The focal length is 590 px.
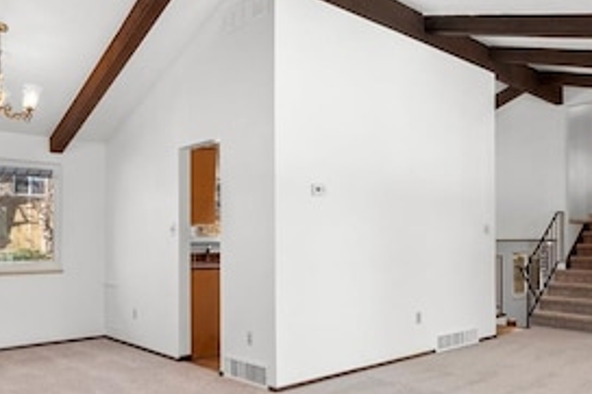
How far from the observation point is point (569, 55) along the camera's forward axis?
6.62 m

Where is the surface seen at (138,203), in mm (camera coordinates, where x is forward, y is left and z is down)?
(7388, 1833, 107)

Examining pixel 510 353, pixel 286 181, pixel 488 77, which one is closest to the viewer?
pixel 286 181

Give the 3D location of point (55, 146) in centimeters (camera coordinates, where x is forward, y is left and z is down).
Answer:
(788, 293, -59)

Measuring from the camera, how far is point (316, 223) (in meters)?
5.28

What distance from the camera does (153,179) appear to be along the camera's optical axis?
7.08 m

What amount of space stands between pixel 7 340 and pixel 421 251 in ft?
16.6

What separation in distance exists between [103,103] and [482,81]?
14.9ft

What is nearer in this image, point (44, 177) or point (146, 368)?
point (146, 368)

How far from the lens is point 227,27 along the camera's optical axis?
575 cm

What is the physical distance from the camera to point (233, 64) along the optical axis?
565 centimetres

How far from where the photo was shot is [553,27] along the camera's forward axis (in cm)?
521

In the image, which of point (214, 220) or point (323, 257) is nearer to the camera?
point (323, 257)

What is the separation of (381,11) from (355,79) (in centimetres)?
79

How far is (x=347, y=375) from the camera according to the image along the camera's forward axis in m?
5.32

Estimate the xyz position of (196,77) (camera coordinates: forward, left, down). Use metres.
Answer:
(6.24, 0.95, -1.19)

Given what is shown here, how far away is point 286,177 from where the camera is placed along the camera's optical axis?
5.09m

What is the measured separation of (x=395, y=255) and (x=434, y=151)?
1356 millimetres

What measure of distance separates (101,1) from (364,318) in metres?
3.73

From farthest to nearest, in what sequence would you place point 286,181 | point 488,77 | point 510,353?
point 488,77 → point 510,353 → point 286,181

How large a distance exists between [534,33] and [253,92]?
2.68 metres

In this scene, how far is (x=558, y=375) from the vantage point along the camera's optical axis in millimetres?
5076

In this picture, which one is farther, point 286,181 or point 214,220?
point 214,220
